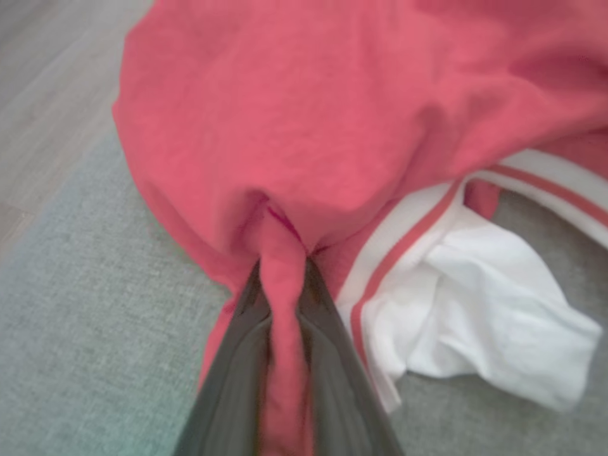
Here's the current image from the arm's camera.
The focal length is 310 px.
**depth from camera for the point at x=73, y=249**
4.9 inches

**Tell me the distance from the camera to the point at x=123, y=332.**
4.1 inches

**Let me know the depth of the point at x=47, y=33.**
36.9 inches

**What's the depth to the point at x=99, y=228?**
5.1 inches

**Order the point at x=27, y=335 and the point at x=93, y=211 by distance to the camera: which is closest?**
The point at x=27, y=335

**distance camera the point at x=11, y=263**
5.1 inches

